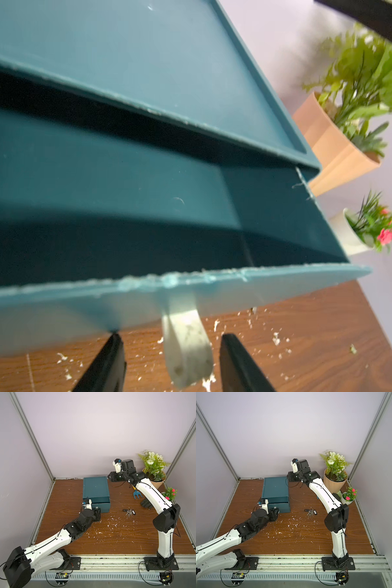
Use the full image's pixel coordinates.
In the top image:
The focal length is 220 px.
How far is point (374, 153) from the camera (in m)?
0.463
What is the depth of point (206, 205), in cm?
16.7
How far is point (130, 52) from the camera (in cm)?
10.1
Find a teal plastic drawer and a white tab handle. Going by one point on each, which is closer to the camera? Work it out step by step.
Teal plastic drawer: at (60, 210), depth ~ 12.2 cm
White tab handle: at (184, 349), depth ~ 8.0 cm
Compare the depths: 8.0 < 12.2
Answer: white tab handle
